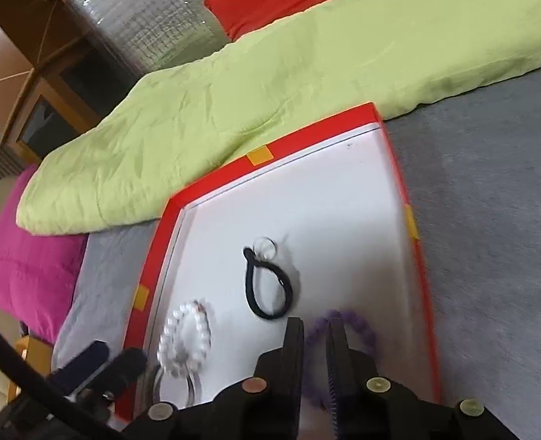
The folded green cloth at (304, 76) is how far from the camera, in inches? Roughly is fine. about 12in
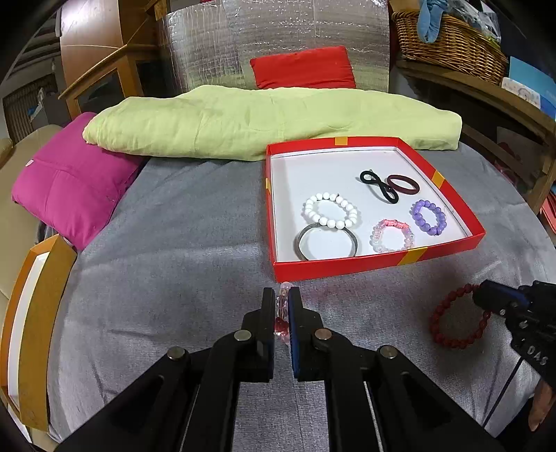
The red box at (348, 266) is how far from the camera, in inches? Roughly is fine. about 7in
